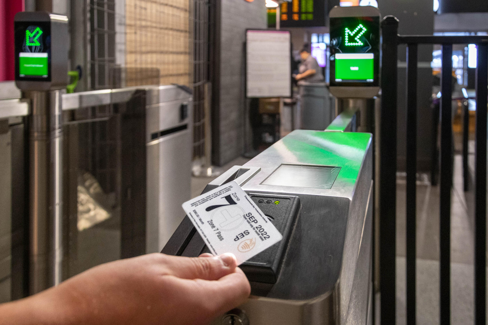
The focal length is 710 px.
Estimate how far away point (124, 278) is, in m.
0.627
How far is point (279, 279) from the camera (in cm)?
67.0
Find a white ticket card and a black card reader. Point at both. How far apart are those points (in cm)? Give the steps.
White ticket card: pixel (231, 222), depth ~ 69.7 cm
Black card reader: pixel (261, 260), depth ~ 67.4 cm
Difference in the image plane ~ 4.5 cm
Depth difference = 69.7 - 67.4 = 2.3 cm
Total distance = sqrt(difference in the image plane**2 + depth difference**2) = sqrt(4.5**2 + 2.3**2) = 5.1 cm
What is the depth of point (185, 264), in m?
0.652
